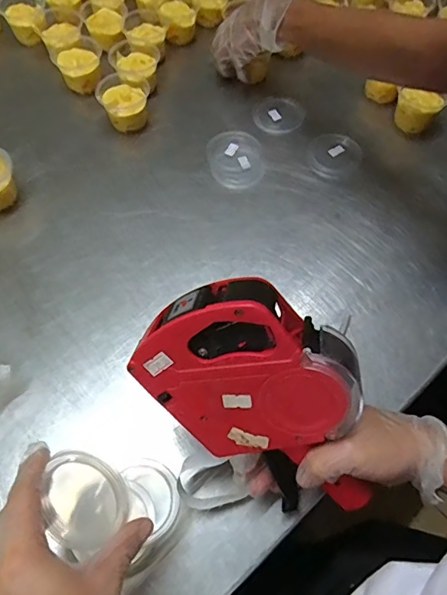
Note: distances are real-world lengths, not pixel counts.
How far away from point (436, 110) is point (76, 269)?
0.526 m

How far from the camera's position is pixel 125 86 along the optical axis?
658 mm

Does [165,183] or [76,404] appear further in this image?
[165,183]

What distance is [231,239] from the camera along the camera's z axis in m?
0.571

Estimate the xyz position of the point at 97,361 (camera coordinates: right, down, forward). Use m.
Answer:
(-0.135, 0.069, 0.495)

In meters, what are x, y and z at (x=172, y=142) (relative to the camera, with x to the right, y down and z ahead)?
(-0.074, -0.227, 0.674)

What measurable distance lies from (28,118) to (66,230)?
10.41 inches

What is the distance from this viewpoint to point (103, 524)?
361 mm

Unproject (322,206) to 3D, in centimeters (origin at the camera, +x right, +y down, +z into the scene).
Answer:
(12.9, -11.9, 60.0)

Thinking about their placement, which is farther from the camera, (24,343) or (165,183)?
(165,183)

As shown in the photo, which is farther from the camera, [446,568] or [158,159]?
[158,159]

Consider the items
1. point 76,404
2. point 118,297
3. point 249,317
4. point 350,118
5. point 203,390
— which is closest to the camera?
point 249,317

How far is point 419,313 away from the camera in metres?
0.524

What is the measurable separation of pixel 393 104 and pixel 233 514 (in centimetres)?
60.6

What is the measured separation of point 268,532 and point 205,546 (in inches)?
2.28

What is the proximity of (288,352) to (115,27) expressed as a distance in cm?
67.4

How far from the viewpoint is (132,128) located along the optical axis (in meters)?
0.664

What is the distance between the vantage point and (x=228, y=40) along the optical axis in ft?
2.142

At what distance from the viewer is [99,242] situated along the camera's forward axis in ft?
1.882

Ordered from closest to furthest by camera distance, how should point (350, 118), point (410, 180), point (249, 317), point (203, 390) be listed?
point (249, 317)
point (203, 390)
point (410, 180)
point (350, 118)

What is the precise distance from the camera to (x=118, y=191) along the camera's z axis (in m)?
0.617

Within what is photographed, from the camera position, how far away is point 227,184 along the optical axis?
619 millimetres

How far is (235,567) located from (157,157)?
1.683 ft
